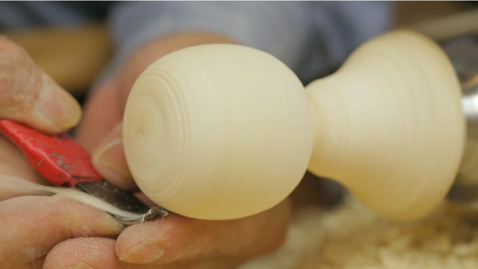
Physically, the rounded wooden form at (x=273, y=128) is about 10 centimeters in length.
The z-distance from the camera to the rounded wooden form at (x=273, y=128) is 21 centimeters.
